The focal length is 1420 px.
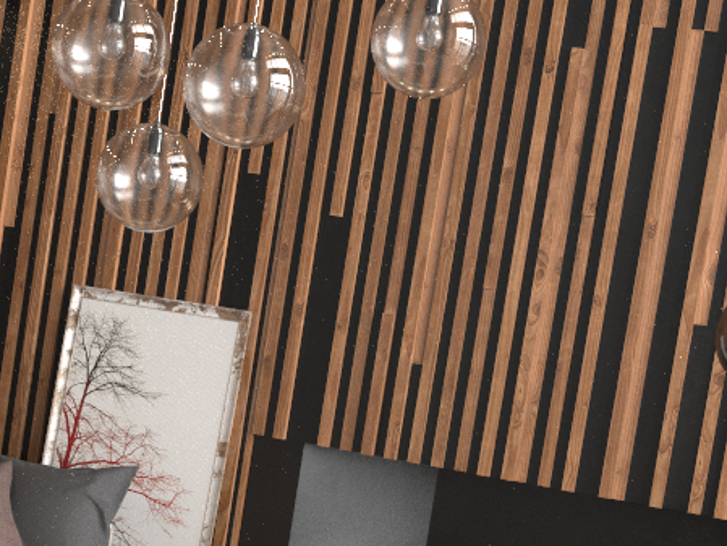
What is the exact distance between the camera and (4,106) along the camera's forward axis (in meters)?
5.55

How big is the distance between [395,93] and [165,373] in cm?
133

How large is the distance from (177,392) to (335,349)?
0.62 meters

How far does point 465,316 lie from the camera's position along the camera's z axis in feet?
16.7

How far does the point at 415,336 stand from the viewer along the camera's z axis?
16.8 ft

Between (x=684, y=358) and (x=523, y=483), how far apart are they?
897 mm

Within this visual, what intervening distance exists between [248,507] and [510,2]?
205 centimetres

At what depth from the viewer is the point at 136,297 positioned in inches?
210

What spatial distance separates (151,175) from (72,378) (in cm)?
249

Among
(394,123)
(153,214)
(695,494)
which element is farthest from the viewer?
(394,123)

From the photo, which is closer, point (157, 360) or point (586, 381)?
point (586, 381)

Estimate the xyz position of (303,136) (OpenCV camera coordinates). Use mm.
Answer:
(-224, -494, 5257)

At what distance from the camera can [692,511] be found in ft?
16.0

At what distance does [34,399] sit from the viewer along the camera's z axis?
545 cm

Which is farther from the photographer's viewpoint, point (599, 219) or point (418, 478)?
point (418, 478)

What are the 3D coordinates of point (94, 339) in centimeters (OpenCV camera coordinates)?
(-103, 25, 535)

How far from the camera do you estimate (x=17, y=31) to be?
5518 mm

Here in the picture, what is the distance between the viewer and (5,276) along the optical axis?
551 centimetres

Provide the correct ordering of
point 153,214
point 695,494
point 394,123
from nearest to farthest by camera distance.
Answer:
point 153,214, point 695,494, point 394,123

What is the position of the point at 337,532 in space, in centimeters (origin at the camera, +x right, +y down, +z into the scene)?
(-10, 98, 531)

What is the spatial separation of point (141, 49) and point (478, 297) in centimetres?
252

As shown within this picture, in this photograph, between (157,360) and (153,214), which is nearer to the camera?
(153,214)

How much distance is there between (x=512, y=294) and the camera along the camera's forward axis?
5.04m
